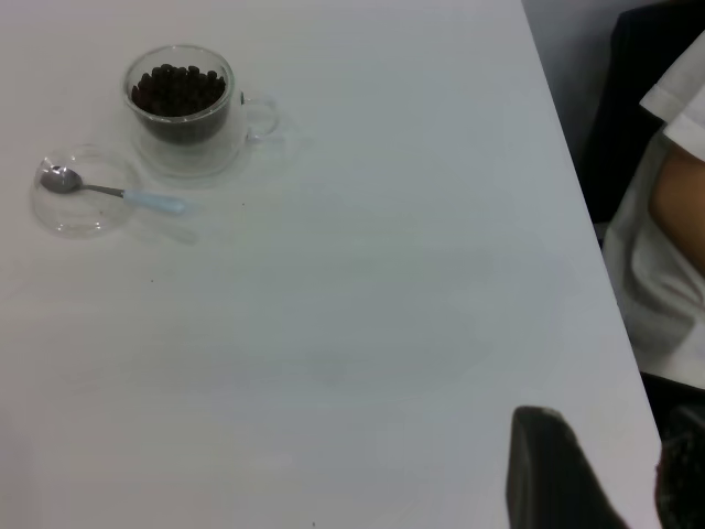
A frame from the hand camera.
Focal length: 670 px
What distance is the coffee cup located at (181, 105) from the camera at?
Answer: 21.2in.
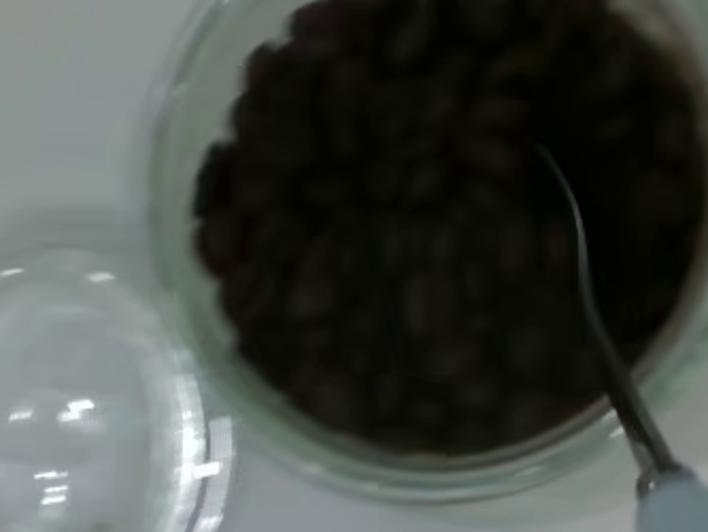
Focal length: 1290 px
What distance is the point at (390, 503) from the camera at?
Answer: 10.2in.
